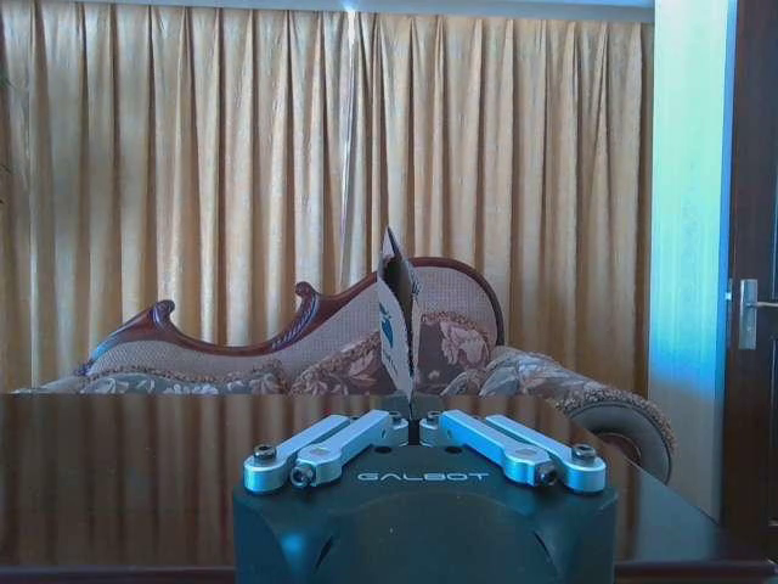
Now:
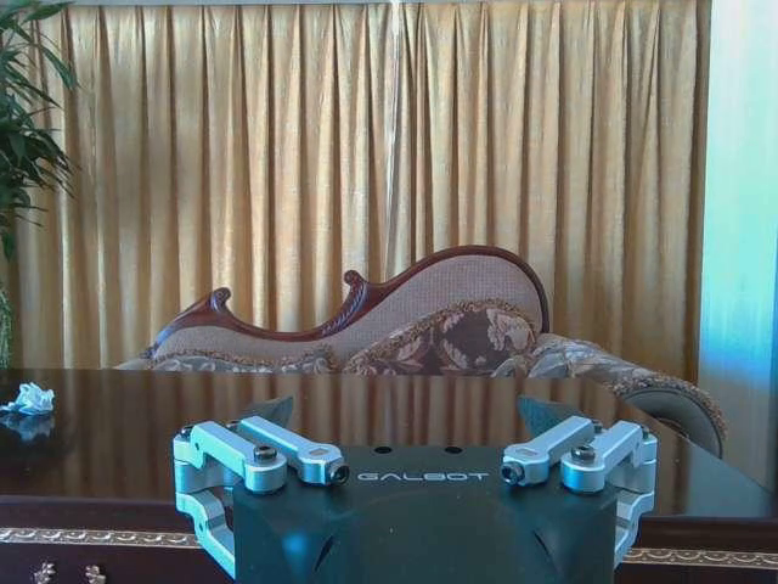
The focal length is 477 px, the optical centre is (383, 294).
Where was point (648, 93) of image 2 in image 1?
[598, 109]
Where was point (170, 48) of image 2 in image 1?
[114, 47]
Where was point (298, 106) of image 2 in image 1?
[250, 112]
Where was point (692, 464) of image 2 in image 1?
[642, 494]
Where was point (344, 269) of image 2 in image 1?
[297, 280]
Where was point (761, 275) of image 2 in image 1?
[705, 287]
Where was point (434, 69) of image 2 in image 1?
[390, 80]
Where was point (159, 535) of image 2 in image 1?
out of view
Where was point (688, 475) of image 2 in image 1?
[637, 508]
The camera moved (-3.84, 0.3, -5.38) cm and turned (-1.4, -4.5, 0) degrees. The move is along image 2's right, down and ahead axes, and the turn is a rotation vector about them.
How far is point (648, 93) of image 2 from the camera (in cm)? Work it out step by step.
Same point in image 1: (598, 109)
Lens distortion: small
Without the rotation = (598, 109) rotated by (1.4, 4.5, 0) degrees = (647, 88)
Shift in y = 88 − 93 = -5 px, too small to triangulate
Estimated depth ≈ 242.2 cm
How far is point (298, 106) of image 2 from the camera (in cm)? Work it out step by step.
Same point in image 1: (250, 112)
Lens distortion: small
Without the rotation = (250, 112) rotated by (1.4, 4.5, 0) degrees = (289, 102)
Shift in x = 289 − 298 = -9 px, too small to triangulate
Estimated depth ≈ 244.6 cm
